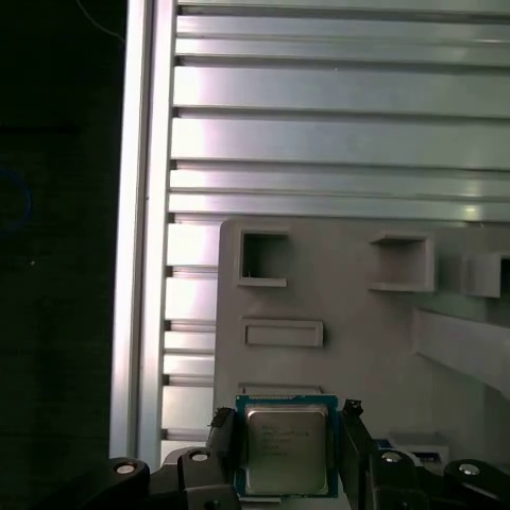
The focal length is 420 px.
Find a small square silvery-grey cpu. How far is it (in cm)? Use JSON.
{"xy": [285, 435], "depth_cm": 14.9}
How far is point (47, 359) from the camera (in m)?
1.16
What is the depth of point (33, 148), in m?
1.19
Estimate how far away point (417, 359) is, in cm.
30.3
